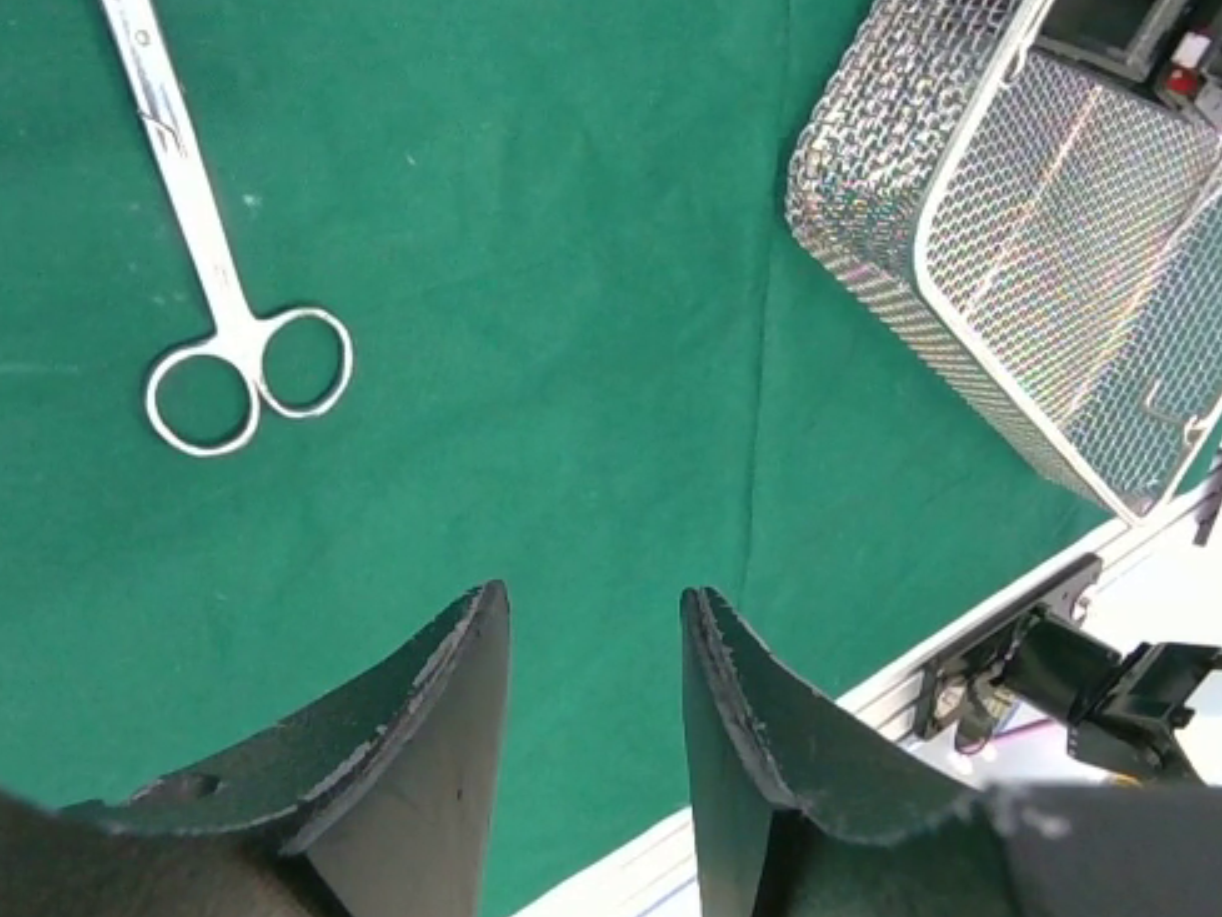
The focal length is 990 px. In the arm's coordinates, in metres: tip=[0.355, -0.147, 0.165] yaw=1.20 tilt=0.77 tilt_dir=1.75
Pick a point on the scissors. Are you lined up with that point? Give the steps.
Scissors: pixel (163, 106)
Spot straight below the gripper: (251, 332)
Error right in the picture ≈ -0.011 m
Error up in the picture ≈ 0.056 m
Picture right, in the arm's axes = (cos(yaw), sin(yaw)) = (cos(1.20), sin(1.20)) = (0.362, 0.932)
Picture up, in the arm's axes = (-sin(yaw), cos(yaw)) = (-0.932, 0.362)
Move = error right * picture right + error up * picture up = -0.011 * (0.362, 0.932) + 0.056 * (-0.932, 0.362) = (-0.056, 0.010) m
New position = tip + move = (0.355, -0.147) + (-0.056, 0.010) = (0.299, -0.137) m
Distance to move = sqrt((-0.056)^2 + 0.010^2) = 0.057 m
Lined up (within 0.02 m)? 0.057 >= 0.02, so no
